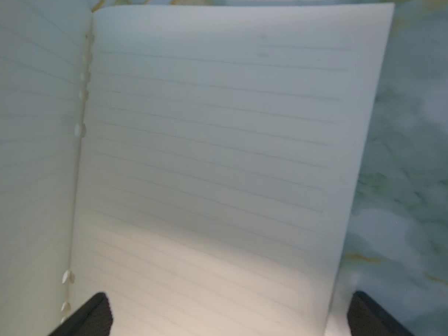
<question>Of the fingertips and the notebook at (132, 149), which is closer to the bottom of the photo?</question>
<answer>the fingertips</answer>
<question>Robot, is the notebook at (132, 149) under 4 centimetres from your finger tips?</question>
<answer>nope</answer>
